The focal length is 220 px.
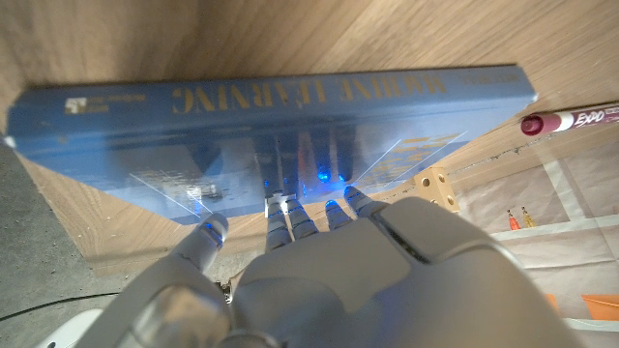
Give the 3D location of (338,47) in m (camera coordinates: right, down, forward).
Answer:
(0.015, -0.051, 0.092)

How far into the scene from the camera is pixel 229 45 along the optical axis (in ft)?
0.268

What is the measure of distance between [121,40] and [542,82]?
242mm

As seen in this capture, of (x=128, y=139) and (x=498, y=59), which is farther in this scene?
(x=498, y=59)

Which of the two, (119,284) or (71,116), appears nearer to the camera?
(71,116)

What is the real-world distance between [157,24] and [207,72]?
21 millimetres

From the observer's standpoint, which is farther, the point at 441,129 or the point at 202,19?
the point at 441,129

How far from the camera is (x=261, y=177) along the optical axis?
14.1cm

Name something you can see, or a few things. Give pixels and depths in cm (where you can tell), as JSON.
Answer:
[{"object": "small wooden block", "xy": [433, 184], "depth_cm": 29.0}, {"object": "red-capped marker", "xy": [572, 121]}]

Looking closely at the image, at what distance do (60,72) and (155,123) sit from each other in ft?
0.113

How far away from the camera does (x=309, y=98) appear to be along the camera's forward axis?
0.320 ft

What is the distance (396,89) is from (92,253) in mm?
447

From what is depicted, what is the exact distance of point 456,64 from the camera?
0.117m

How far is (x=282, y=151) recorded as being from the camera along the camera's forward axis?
11.6 centimetres

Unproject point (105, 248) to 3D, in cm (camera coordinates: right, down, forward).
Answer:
(-29.0, 9.4, 31.5)

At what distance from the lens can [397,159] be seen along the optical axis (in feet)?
0.532

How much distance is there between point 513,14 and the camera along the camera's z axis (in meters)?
0.095

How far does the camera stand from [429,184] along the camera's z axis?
0.294 metres
